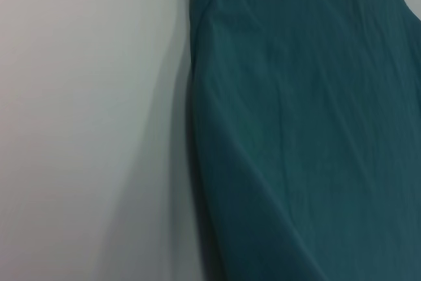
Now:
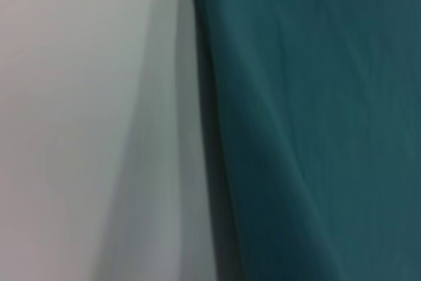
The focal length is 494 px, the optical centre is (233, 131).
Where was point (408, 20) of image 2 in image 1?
[415, 181]
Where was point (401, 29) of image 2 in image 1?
[409, 192]
